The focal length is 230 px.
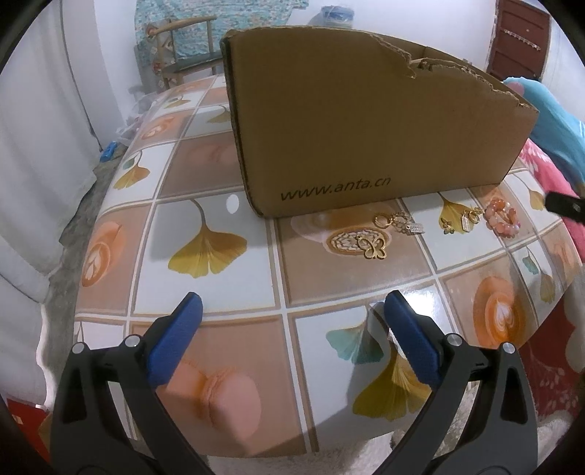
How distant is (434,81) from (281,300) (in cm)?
14.0

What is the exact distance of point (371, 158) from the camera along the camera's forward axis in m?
0.119

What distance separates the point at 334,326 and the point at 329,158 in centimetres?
8.7

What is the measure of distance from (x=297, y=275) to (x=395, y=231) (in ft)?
0.241

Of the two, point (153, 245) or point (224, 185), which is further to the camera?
point (224, 185)

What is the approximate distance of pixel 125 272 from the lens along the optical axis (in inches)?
4.64

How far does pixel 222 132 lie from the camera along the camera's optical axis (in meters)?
0.216

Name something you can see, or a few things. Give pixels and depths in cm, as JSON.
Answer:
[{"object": "cardboard box", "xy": [366, 120], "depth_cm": 9.6}, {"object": "tiled worktop", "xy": [219, 175], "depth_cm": 17.2}]

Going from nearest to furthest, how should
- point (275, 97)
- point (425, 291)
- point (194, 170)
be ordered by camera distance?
point (275, 97) < point (425, 291) < point (194, 170)

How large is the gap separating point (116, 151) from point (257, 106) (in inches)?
60.50

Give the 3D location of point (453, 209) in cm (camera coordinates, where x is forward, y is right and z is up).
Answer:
(15.5, 13.5, 2.0)

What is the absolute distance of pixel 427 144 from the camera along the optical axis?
0.116 m

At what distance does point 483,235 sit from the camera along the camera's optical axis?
0.139 m

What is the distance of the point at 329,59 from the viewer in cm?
6.8

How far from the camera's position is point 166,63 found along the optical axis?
102.6 cm

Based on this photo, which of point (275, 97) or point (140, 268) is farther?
point (140, 268)

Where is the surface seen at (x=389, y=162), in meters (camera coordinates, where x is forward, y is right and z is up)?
(0.124, 0.058, 0.043)

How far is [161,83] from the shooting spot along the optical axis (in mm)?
1125
